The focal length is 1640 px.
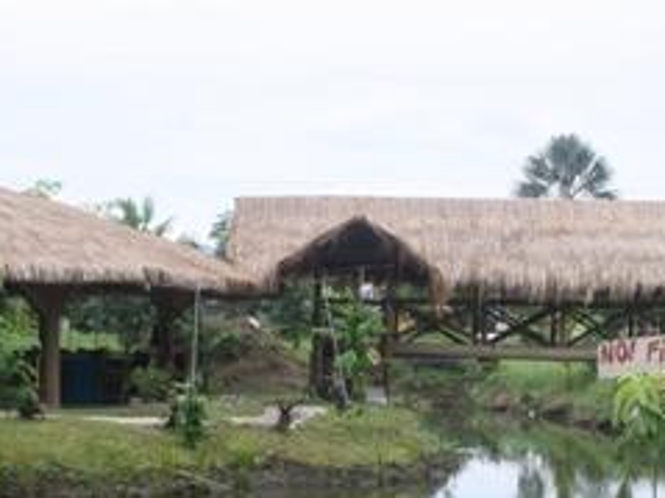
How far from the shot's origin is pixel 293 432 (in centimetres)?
1748

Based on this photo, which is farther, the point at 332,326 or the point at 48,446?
the point at 332,326

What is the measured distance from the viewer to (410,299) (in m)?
23.1

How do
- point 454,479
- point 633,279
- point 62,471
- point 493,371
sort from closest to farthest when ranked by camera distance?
point 62,471
point 454,479
point 633,279
point 493,371

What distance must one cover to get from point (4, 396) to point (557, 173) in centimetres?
2711

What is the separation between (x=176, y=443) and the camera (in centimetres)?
1624

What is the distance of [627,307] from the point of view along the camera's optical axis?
74.8ft

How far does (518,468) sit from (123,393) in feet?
16.6

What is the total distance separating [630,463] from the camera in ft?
55.8

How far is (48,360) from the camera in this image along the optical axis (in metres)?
18.7

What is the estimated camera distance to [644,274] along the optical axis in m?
22.2

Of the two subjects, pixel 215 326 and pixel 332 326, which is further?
pixel 215 326

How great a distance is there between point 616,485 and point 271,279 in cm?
615

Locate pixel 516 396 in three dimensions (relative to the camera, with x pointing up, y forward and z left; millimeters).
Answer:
(-2659, 29462, -3313)

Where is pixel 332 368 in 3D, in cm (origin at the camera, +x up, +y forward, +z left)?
(-161, 2211, 0)

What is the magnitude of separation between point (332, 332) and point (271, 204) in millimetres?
4538

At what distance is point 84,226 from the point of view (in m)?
20.0

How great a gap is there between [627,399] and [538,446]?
14602 mm

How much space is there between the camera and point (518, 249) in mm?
22796

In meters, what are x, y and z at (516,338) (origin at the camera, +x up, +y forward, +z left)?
(-1.36, 24.98, -2.80)

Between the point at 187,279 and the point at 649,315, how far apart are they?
7445 millimetres

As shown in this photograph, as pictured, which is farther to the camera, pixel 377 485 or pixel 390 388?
pixel 390 388

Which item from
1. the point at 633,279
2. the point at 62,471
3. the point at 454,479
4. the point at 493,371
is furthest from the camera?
the point at 493,371
